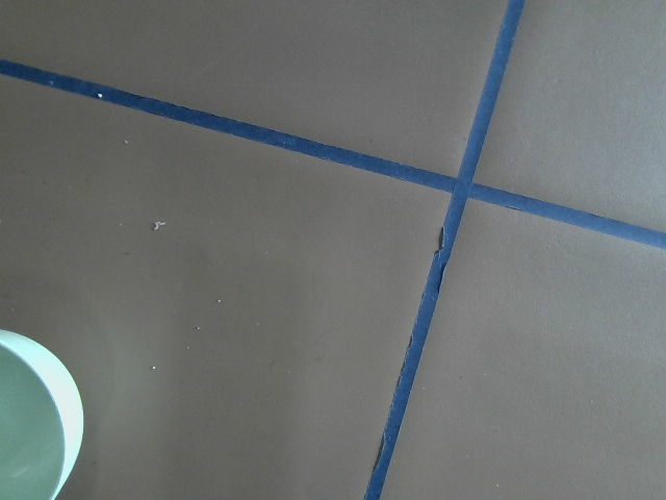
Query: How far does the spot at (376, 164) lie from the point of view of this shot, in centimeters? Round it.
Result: About 32 centimeters from the camera.
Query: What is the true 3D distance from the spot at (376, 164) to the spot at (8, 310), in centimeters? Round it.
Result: Around 28 centimeters, point to point.
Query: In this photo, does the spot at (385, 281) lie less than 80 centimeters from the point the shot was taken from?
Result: Yep.
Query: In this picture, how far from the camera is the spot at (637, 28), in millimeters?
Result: Its depth is about 303 millimeters.
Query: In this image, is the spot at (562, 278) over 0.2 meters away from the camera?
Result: Yep.
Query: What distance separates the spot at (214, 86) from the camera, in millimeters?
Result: Looks like 318 millimeters.
